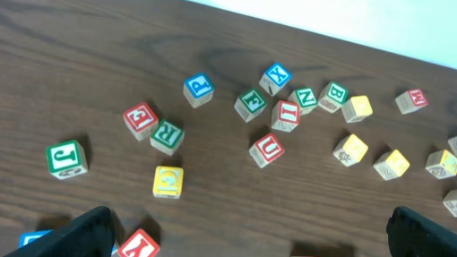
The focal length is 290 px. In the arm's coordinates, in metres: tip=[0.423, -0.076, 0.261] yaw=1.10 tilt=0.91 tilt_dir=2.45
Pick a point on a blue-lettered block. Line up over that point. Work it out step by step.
Blue-lettered block: at (197, 88)
Where the gripper would land: (182, 243)
Error right in the picture ≈ -0.002 m
Error up in the picture ≈ 0.183 m
Picture right, in the arm's axes = (cos(yaw), sin(yaw)) = (cos(1.10), sin(1.10)) = (0.454, 0.891)
Picture up, in the arm's axes = (-sin(yaw), cos(yaw)) = (-0.891, 0.454)
Move = error right × picture right + error up × picture up = -0.002 × (0.454, 0.891) + 0.183 × (-0.891, 0.454) = (-0.164, 0.081) m
Target = tip + move = (0.423, -0.076) + (-0.164, 0.081) = (0.259, 0.005) m
Length of the move = √((-0.164)² + 0.081²) = 0.183 m
Lined up already (within 0.02 m)? 0.183 ≥ 0.02, so no
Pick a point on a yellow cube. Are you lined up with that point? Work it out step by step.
Yellow cube: at (168, 186)
Where the gripper would land: (182, 243)
Error right in the picture ≈ -0.025 m
Error up in the picture ≈ 0.057 m
Picture right, in the arm's axes = (cos(yaw), sin(yaw)) = (cos(1.10), sin(1.10)) = (0.454, 0.891)
Picture up, in the arm's axes = (-sin(yaw), cos(yaw)) = (-0.891, 0.454)
Move = error right × picture right + error up × picture up = -0.025 × (0.454, 0.891) + 0.057 × (-0.891, 0.454) = (-0.062, 0.004) m
Target = tip + move = (0.423, -0.076) + (-0.062, 0.004) = (0.361, -0.072) m
Length of the move = √((-0.062)² + 0.004²) = 0.062 m
Lined up (within 0.02 m)? 0.062 ≥ 0.02, so no
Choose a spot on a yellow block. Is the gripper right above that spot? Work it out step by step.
Yellow block: at (396, 161)
Where the gripper would land: (182, 243)
Error right in the picture ≈ 0.282 m
Error up in the picture ≈ 0.110 m
Picture right, in the arm's axes = (cos(yaw), sin(yaw)) = (cos(1.10), sin(1.10)) = (0.454, 0.891)
Picture up, in the arm's axes = (-sin(yaw), cos(yaw)) = (-0.891, 0.454)
Move = error right × picture right + error up × picture up = 0.282 × (0.454, 0.891) + 0.110 × (-0.891, 0.454) = (0.030, 0.301) m
Target = tip + move = (0.423, -0.076) + (0.030, 0.301) = (0.453, 0.225) m
Length of the move = √(0.030² + 0.301²) = 0.302 m
Lined up (within 0.02 m)? 0.302 ≥ 0.02, so no
